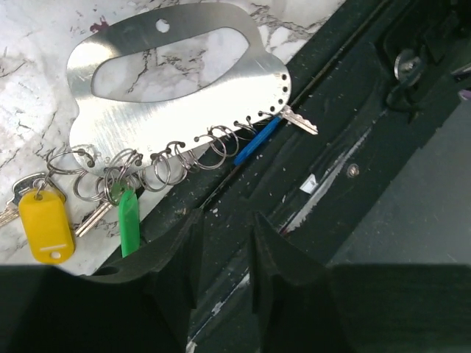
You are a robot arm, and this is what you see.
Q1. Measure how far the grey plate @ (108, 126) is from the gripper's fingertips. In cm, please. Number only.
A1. 8.9

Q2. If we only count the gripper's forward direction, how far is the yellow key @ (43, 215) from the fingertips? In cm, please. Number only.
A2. 0.8

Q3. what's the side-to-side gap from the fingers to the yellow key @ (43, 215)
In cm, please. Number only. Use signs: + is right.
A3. -10.4

